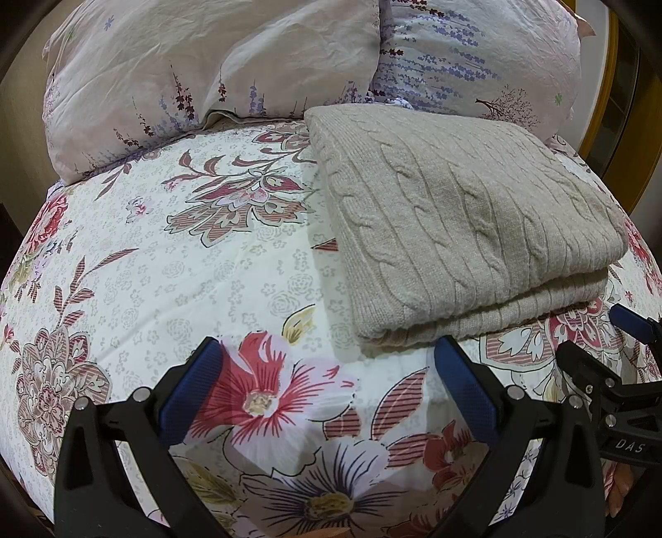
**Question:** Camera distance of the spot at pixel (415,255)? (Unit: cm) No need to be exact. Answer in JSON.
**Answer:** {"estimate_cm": 12}

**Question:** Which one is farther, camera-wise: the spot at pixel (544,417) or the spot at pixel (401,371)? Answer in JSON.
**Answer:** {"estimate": "spot at pixel (401,371)"}

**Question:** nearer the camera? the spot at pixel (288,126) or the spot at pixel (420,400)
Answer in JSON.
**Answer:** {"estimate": "spot at pixel (420,400)"}

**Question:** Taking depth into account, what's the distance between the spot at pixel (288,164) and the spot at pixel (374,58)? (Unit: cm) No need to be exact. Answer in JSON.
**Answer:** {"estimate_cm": 21}

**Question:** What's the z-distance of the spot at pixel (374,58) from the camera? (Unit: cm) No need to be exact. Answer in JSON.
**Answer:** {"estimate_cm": 28}

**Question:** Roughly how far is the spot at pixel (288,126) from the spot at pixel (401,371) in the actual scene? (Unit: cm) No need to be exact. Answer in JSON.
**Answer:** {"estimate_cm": 30}

